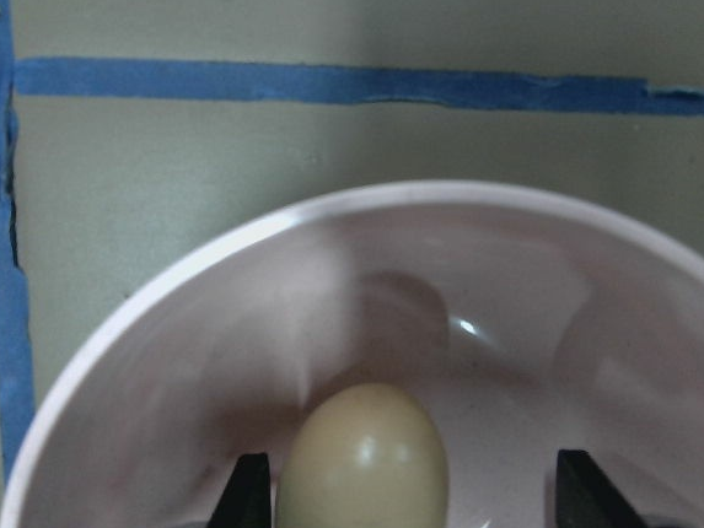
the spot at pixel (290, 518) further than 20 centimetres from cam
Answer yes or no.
No.
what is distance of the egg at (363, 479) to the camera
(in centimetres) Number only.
12.8
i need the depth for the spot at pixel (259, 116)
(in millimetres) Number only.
153
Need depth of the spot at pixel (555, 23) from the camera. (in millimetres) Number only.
155
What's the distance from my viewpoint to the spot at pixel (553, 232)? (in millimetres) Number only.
157
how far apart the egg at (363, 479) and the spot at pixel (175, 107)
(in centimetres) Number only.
10.5
